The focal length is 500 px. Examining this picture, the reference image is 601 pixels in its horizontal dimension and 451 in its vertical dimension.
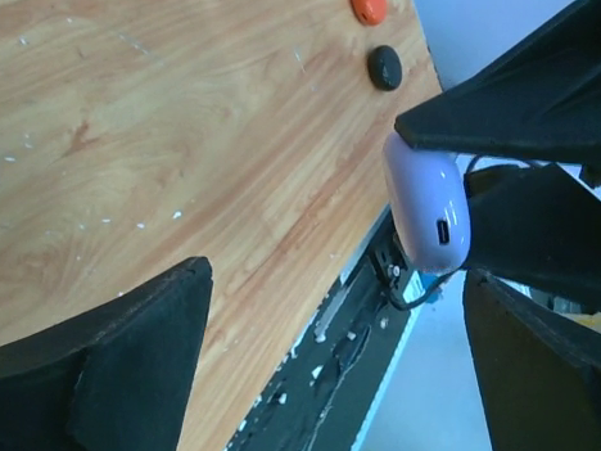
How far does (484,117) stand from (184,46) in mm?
242

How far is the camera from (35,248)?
0.802 feet

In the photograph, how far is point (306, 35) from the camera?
435mm

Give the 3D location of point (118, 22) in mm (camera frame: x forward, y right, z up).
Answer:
(289, -104, 116)

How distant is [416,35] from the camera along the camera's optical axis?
0.63 metres

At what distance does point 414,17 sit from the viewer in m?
0.63

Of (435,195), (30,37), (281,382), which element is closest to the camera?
(435,195)

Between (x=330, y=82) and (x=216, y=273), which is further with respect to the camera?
(x=330, y=82)

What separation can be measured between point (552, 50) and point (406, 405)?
43.7 centimetres

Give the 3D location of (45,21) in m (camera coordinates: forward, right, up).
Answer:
(0.257, -0.128, 0.103)

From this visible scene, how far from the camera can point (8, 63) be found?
241mm

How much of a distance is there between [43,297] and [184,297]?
15.3 centimetres

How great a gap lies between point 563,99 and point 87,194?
0.747 ft

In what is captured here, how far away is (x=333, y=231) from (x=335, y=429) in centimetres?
16.4

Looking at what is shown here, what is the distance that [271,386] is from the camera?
0.36m

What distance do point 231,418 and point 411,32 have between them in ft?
1.65

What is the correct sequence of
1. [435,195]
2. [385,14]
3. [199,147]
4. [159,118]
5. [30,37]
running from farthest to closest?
[385,14]
[199,147]
[159,118]
[30,37]
[435,195]

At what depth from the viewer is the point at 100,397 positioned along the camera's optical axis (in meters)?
0.09

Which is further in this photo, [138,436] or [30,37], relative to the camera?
[30,37]

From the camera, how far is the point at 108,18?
284mm

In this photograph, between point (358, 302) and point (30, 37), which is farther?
point (358, 302)

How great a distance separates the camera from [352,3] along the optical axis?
50.3 centimetres

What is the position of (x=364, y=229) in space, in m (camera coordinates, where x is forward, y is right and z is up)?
(0.482, 0.062, -0.003)
